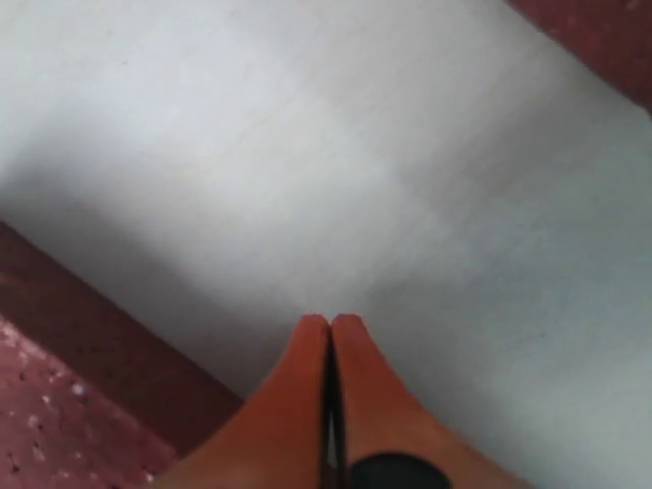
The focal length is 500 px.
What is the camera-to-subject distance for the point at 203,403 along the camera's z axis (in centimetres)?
13.0

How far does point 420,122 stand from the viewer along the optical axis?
0.157 m

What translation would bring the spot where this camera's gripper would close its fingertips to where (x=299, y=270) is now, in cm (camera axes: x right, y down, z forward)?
(-1.0, -1.7, 3.2)

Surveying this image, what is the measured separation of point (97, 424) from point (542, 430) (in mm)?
119

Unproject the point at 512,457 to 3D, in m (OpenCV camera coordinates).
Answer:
(0.054, 0.068, 0.146)

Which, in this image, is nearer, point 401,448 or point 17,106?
point 401,448

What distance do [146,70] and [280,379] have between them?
0.115 meters

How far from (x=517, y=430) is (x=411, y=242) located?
0.203 feet

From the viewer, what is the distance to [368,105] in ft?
0.517

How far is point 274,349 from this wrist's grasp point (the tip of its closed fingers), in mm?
35

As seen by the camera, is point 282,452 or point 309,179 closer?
point 282,452

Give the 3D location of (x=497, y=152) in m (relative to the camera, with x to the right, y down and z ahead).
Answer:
(0.053, -0.021, 0.156)

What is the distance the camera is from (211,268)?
15.2 centimetres

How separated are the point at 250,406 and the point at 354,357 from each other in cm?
2.3

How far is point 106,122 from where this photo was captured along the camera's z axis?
0.157 meters

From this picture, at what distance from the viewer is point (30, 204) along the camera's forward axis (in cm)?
15.4

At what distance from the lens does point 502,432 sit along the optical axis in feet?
0.481

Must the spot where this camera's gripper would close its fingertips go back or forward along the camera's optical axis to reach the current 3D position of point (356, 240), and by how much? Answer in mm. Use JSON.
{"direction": "forward", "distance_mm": 33}

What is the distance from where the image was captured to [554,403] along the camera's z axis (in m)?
0.147

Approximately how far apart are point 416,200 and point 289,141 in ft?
0.142

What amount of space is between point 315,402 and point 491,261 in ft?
0.298

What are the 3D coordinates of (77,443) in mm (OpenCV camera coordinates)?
(-52, 46, 106)

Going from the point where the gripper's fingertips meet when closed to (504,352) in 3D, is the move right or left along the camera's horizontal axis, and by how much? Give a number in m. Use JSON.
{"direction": "right", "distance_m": 0.051}

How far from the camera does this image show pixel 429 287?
5.96 inches
